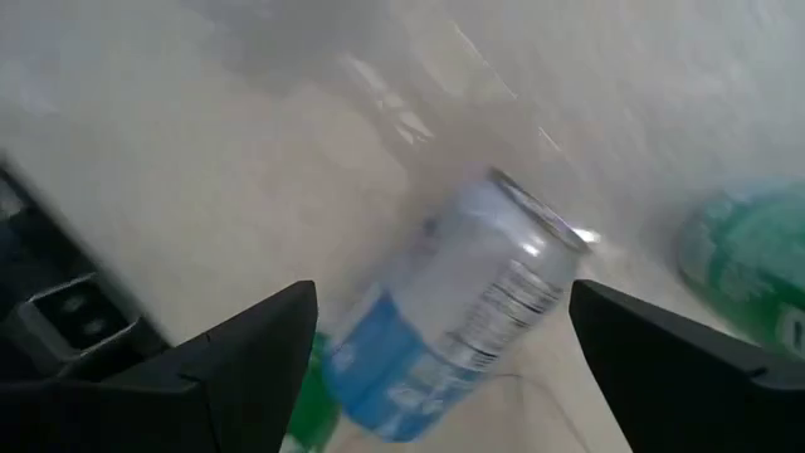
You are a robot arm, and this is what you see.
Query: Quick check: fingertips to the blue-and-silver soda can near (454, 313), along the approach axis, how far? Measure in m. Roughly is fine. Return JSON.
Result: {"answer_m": 0.02}
